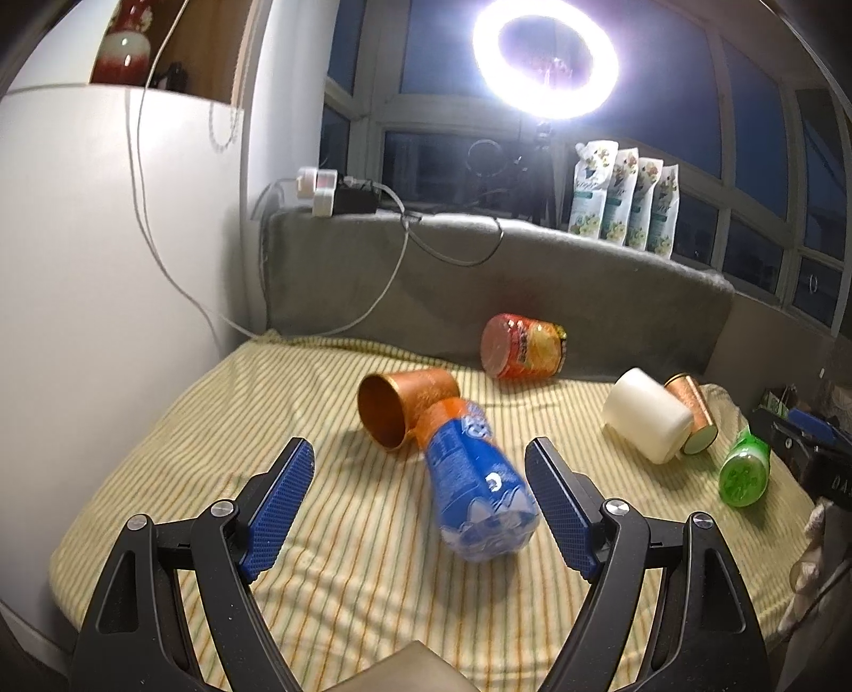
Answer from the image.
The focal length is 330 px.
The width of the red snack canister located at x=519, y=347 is 8 cm.
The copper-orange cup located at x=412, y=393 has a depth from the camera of 28 cm.
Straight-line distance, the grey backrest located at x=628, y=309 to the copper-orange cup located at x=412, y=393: 39 cm.
